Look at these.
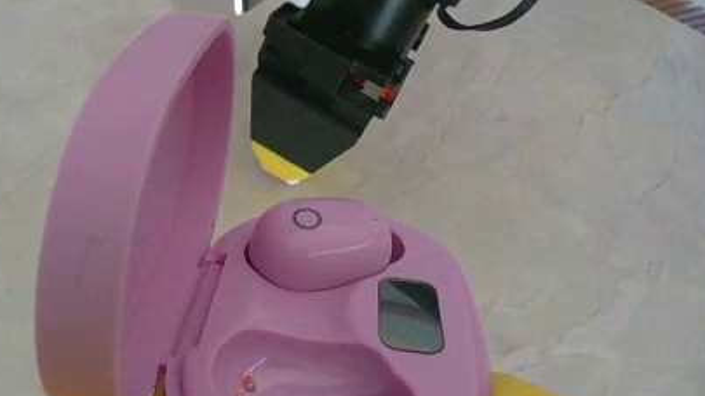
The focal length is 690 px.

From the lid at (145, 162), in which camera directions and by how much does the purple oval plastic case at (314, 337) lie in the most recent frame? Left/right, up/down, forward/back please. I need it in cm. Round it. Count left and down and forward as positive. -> [-1, +2, +3]
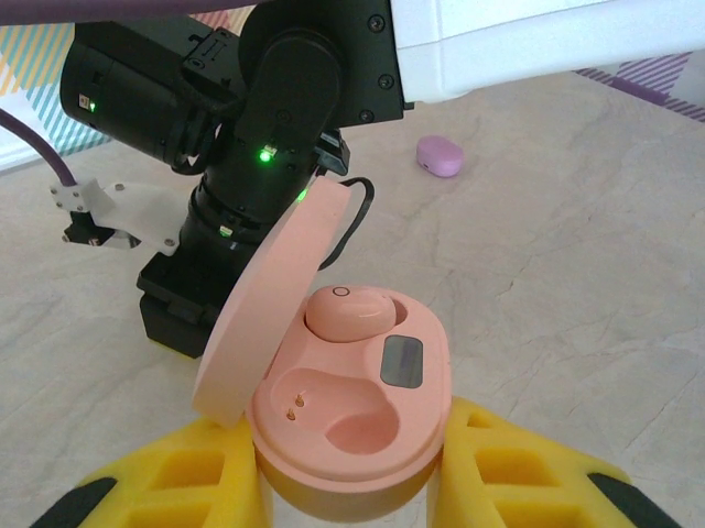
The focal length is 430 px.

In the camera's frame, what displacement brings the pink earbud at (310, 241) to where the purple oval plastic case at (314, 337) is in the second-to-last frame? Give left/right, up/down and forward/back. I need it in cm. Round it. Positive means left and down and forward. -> [+0, +1, -1]
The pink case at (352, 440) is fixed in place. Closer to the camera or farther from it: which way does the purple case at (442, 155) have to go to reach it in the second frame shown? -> closer
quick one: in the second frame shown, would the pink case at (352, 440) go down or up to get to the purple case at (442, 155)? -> up
